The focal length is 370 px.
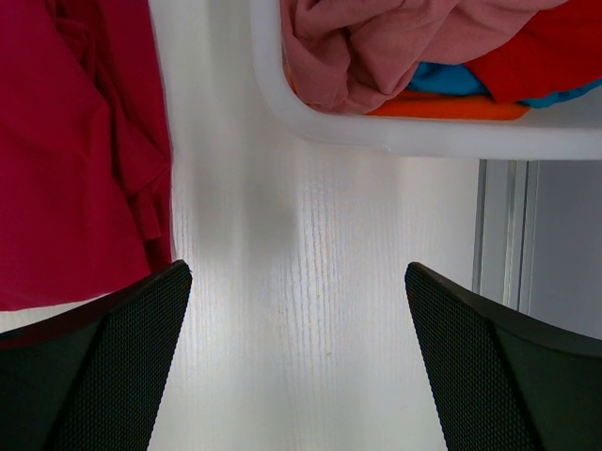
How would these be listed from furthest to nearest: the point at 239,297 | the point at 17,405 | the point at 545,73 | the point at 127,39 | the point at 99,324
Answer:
the point at 239,297, the point at 127,39, the point at 545,73, the point at 99,324, the point at 17,405

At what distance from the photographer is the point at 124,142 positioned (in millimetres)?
227

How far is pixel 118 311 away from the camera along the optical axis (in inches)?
3.69

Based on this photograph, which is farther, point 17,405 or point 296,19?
point 296,19

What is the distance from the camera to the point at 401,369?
308mm

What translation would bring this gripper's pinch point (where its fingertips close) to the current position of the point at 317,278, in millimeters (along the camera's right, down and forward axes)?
(14, 23, 134)

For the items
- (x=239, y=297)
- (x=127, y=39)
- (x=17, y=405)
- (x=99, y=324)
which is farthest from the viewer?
(x=239, y=297)

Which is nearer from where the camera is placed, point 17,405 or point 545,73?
point 17,405

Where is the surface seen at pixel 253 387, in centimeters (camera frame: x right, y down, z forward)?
(-3.8, 12.7, 28.5)

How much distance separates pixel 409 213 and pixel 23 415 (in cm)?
26.7

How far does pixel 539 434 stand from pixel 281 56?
15.7cm

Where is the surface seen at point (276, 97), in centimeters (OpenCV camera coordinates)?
(-1.2, -5.7, 16.3)

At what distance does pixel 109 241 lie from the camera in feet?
0.73

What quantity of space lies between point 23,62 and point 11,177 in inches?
2.51

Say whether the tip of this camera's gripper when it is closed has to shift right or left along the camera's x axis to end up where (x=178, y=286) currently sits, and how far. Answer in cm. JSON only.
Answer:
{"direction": "left", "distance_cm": 4.3}

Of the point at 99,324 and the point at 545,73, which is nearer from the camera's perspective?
the point at 99,324

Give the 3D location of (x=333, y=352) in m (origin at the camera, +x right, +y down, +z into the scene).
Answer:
(0.025, 0.102, 0.294)

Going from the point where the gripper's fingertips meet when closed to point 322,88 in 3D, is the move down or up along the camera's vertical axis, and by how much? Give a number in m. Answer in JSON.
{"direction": "up", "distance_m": 0.080}

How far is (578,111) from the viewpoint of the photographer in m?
0.24

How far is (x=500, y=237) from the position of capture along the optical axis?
311mm

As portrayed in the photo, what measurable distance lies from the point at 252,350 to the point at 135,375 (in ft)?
0.62

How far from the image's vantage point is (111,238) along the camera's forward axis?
0.733 ft

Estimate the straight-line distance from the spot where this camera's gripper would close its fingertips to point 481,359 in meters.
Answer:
0.08

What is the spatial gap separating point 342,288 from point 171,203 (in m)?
0.14

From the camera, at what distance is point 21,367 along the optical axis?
2.42 inches

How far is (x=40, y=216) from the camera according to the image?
212mm

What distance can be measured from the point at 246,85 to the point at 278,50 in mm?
101
